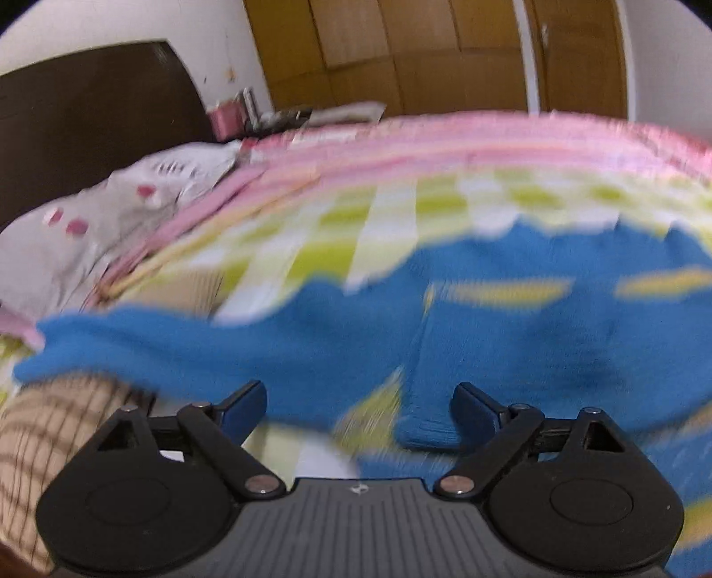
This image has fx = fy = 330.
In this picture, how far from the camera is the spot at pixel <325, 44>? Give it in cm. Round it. Approximately 160 centimeters
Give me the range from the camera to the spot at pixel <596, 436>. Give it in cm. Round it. Approximately 7 centimeters
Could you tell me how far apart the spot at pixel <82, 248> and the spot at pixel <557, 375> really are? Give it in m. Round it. Approximately 0.54 meters
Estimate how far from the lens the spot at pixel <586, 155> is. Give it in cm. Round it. Approximately 46 centimeters
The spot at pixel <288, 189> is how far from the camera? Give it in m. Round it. Approximately 0.60 meters
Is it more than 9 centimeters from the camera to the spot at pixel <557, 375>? Yes
